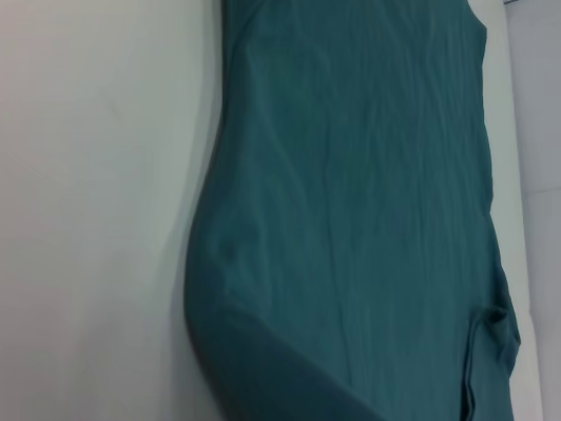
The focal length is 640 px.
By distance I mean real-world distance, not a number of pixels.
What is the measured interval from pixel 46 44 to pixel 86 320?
69 millimetres

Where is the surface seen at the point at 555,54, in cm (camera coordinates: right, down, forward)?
(44.5, -25.4, 106.1)

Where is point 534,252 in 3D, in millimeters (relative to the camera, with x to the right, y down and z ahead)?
(366, 61, 945)

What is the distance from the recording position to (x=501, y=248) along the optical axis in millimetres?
755

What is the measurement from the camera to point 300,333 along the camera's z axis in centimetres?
25.4

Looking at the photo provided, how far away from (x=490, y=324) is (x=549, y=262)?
1.406ft

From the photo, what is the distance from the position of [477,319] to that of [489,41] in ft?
1.667

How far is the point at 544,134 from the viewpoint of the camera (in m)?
1.014

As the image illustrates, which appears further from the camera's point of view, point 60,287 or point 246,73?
point 246,73

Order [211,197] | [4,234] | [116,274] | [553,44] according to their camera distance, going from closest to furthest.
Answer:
[4,234] < [116,274] < [211,197] < [553,44]

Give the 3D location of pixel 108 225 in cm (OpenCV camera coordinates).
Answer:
(-4.6, 0.4, 17.0)

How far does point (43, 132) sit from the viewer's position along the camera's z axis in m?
0.155

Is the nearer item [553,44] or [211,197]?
[211,197]

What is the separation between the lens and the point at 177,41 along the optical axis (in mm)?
213

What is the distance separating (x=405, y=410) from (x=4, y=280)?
0.271 meters

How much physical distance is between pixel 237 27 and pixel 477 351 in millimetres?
375

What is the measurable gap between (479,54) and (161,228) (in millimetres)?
659

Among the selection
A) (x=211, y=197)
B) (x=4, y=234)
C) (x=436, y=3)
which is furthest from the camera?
(x=436, y=3)

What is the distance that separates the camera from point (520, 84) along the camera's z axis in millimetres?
1073

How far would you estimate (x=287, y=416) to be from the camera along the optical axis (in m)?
0.197

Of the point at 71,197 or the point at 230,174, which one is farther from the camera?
the point at 230,174

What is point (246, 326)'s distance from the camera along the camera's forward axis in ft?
0.656

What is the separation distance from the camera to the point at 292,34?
289 mm
